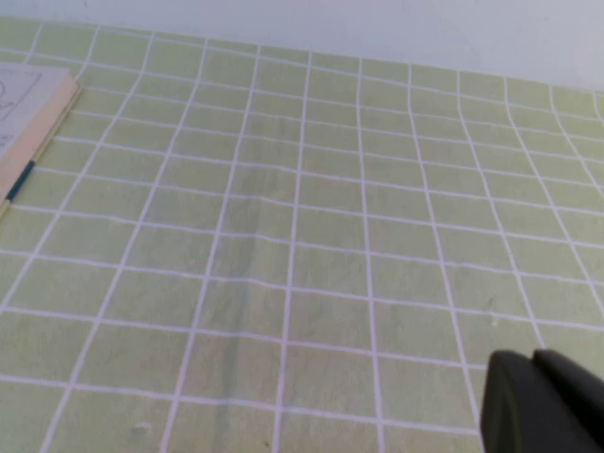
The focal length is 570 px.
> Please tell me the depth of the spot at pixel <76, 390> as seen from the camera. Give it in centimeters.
Approximately 25.9 cm
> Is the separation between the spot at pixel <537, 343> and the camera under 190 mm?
No
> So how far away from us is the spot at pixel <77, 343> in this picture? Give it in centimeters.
Approximately 27.8 cm
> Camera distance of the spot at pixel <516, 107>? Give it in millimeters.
Approximately 535 mm
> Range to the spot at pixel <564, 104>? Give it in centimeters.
Approximately 55.4 cm
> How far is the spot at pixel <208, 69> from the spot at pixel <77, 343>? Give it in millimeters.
Approximately 295 mm
